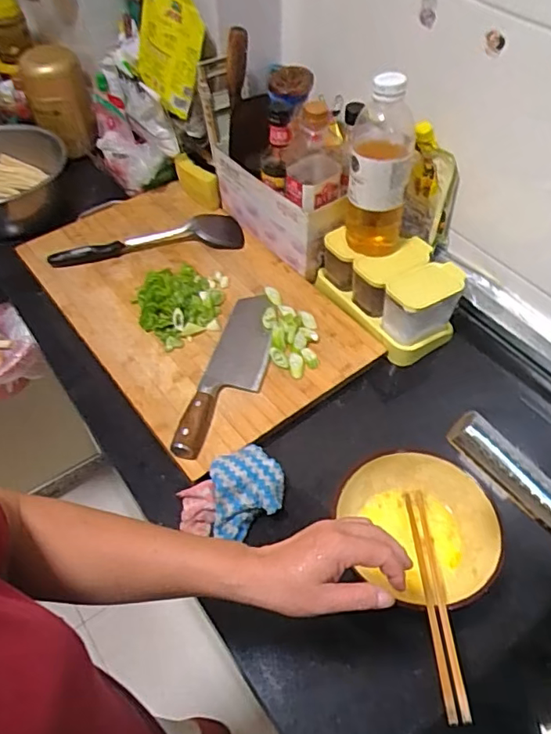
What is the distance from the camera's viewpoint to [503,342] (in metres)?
0.808

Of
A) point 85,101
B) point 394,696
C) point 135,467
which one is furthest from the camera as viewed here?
point 85,101

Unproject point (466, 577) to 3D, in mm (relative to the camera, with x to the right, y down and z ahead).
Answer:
(207, 228, 605)

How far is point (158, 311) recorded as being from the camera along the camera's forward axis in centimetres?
82.4

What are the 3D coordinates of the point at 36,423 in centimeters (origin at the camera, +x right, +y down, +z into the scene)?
(-46.5, 11.0, 109.1)

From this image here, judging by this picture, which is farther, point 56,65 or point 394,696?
point 56,65

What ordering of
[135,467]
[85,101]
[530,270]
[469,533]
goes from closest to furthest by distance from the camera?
[469,533] < [135,467] < [530,270] < [85,101]

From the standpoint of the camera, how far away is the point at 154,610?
4.282 feet

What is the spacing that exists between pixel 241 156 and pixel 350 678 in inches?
28.04

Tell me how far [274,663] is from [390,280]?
0.492 m

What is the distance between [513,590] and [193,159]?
81.6 cm

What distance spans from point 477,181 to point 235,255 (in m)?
0.386

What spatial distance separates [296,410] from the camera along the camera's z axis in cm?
74.0

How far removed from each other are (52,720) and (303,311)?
62.2 centimetres

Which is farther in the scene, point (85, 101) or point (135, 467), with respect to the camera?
point (85, 101)

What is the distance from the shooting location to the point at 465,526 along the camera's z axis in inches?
25.04

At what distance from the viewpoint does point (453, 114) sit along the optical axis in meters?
0.774

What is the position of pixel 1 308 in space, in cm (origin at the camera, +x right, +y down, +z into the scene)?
(-46.1, -9.8, 94.2)

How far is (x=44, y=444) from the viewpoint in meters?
1.110

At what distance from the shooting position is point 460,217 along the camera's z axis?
0.882 m

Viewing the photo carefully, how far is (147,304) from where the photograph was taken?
83.4cm

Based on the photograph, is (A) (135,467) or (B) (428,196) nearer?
(A) (135,467)

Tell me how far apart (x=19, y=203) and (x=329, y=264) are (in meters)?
0.523
